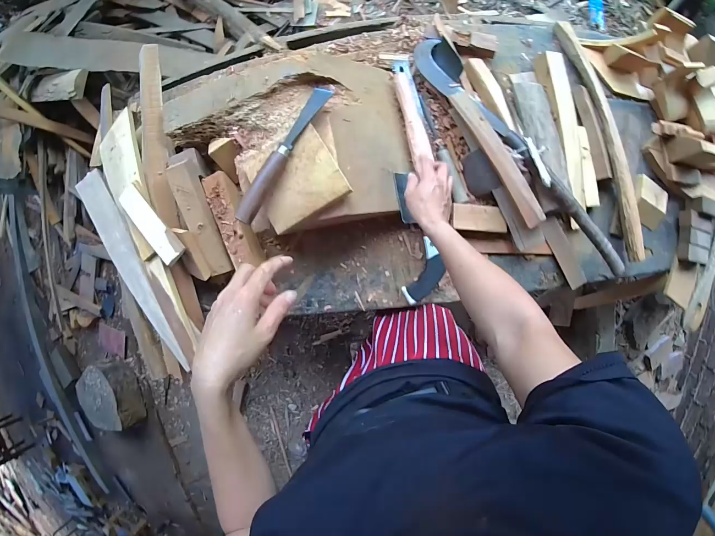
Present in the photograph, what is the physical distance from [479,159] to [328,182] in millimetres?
314

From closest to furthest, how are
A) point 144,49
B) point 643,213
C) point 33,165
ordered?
point 144,49 → point 643,213 → point 33,165

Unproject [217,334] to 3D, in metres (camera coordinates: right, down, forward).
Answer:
(-0.129, 0.062, 0.290)

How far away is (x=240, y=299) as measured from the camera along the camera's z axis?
313 millimetres

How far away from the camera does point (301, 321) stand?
4.543 feet

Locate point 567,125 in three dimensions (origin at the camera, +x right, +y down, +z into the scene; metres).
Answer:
(0.459, -0.301, 0.581)

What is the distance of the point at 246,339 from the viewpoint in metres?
0.296

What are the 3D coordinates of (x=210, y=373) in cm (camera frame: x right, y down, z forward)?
(-13.1, 9.7, 27.4)

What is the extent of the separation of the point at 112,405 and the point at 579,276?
6.147 ft

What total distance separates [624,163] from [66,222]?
7.151 feet

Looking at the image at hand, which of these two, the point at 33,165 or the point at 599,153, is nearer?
the point at 599,153

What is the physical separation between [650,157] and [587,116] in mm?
217

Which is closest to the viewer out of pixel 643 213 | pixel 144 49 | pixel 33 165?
pixel 144 49

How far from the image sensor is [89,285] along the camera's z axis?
1.370 meters

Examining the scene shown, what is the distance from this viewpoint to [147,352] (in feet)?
2.161

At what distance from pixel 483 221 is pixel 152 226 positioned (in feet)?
2.141

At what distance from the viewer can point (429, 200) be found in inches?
19.67

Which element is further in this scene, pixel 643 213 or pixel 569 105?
pixel 643 213

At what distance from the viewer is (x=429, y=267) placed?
2.174ft

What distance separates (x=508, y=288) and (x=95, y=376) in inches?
70.26

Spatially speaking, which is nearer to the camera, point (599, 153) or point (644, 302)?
point (599, 153)

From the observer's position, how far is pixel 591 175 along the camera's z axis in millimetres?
604

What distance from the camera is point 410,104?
62.2 centimetres
